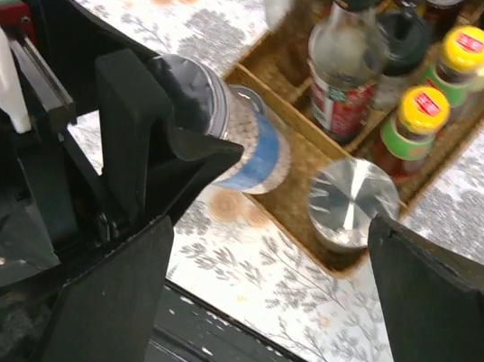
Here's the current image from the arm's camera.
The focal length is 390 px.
> teleop here, will the yellow bottle cap at (x=424, y=111) fit between the pads at 2 centimeters open? Reply YES or NO.
NO
